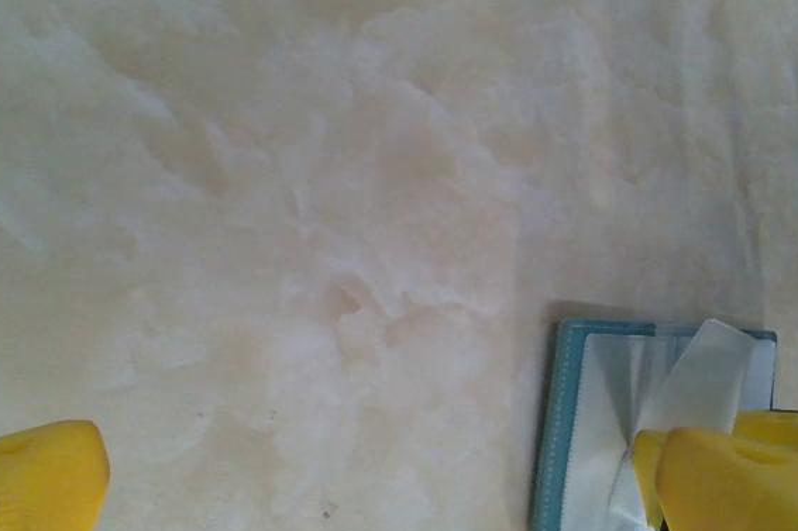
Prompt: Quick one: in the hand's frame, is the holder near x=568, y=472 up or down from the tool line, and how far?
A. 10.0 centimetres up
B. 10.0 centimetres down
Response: B. 10.0 centimetres down

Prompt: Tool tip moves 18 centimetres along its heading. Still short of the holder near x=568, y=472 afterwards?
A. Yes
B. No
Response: B. No

